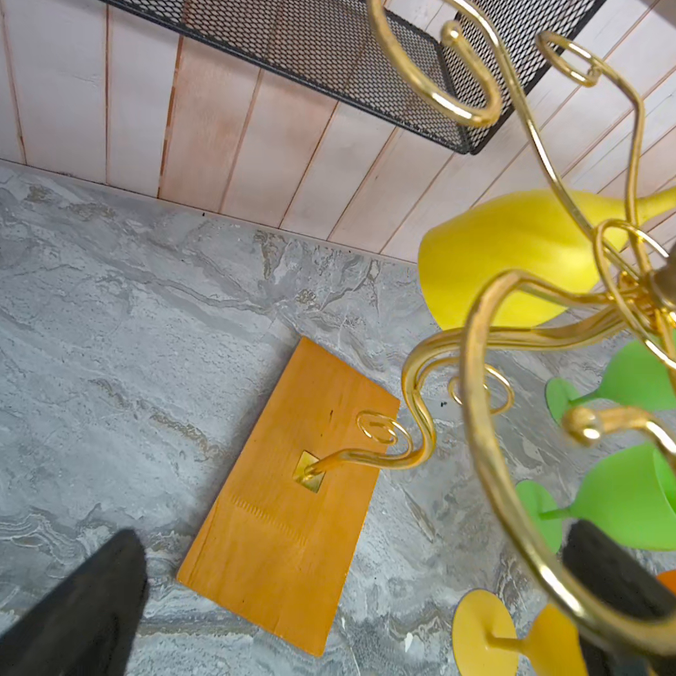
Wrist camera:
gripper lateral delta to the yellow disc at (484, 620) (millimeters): right by 117
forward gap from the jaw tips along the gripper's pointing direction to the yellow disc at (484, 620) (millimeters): 163
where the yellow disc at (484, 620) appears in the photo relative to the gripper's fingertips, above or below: below
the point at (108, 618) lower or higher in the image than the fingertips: lower
